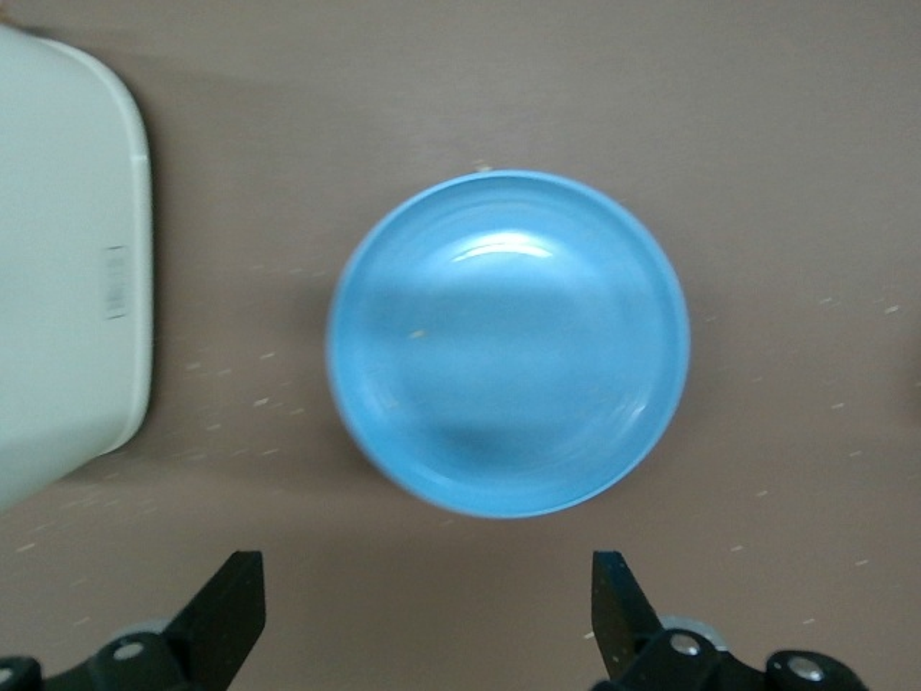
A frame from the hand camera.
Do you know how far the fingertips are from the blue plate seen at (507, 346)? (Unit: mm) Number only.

181

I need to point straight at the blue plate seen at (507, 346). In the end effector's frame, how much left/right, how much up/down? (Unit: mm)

right by 34, up by 51

